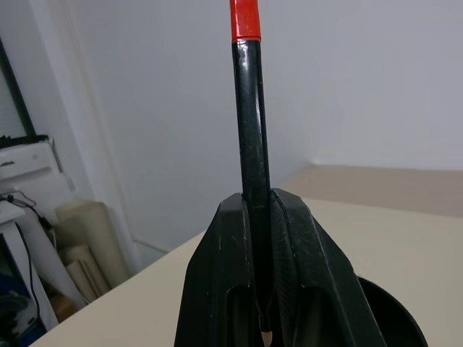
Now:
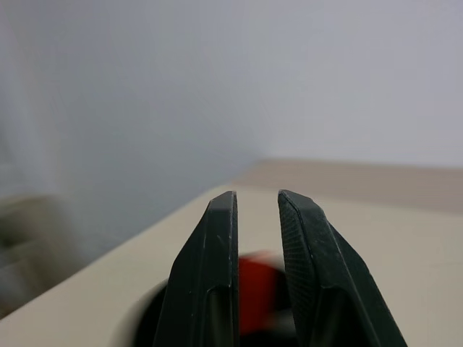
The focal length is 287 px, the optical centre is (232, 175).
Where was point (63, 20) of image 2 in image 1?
[138, 35]
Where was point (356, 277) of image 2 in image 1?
on the gripper
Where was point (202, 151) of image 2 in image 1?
hidden
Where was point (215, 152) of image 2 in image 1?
[278, 155]
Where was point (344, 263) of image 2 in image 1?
on the gripper
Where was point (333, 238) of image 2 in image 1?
on the gripper
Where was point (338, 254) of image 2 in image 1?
on the gripper
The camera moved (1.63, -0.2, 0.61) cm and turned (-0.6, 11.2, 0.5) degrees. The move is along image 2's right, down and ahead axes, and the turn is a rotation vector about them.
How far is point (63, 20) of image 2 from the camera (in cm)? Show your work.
Match in image 1: (138, 35)
Lens distortion: small
With the camera's turn undone = (138, 35) rotated by (0.6, -11.2, -0.5) degrees = (69, 19)
Disparity in x = 69 - 63 = 6 px, too small to triangulate
Depth by eye: about 80.0 cm
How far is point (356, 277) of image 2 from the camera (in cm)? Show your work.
Match in image 1: it moves with the camera, so can't triangulate
Depth by eye: about 6.1 cm
